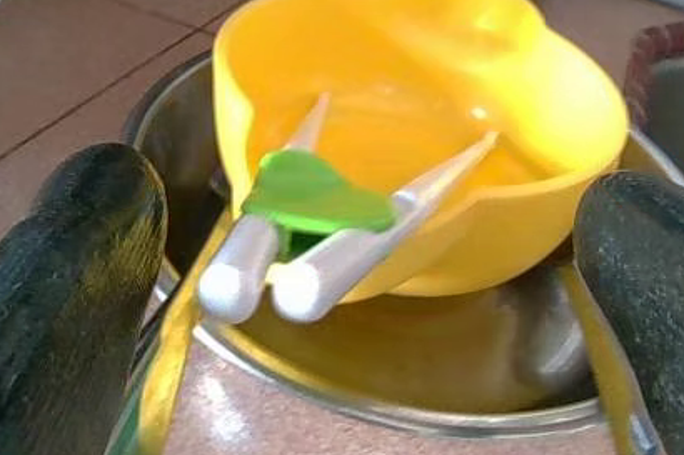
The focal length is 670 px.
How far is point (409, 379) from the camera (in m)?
0.152
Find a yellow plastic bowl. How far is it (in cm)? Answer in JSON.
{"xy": [429, 59], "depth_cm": 23.2}
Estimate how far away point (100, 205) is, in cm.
8.2
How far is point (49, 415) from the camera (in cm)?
6.3
